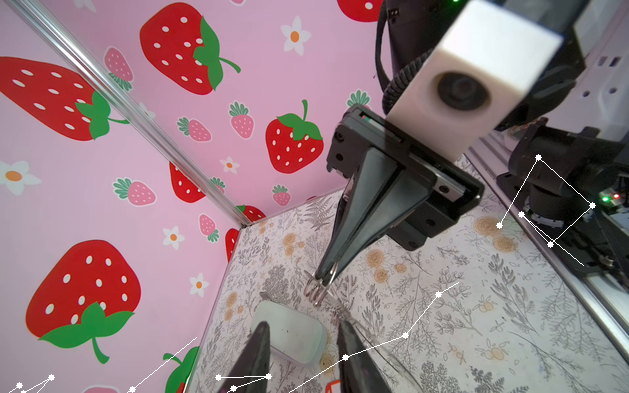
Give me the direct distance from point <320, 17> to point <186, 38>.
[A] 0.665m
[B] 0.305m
[B]

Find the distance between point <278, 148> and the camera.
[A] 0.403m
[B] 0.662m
[B]

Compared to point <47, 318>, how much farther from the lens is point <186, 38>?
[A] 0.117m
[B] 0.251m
[A]

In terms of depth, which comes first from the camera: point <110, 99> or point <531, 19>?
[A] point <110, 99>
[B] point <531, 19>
[B]

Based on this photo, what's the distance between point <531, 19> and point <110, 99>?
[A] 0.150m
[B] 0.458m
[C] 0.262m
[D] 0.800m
[D]

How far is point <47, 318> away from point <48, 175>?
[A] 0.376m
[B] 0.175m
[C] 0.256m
[C]

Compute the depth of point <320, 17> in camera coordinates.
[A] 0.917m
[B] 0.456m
[B]

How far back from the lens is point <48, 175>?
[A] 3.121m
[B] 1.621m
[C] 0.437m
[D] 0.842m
[C]

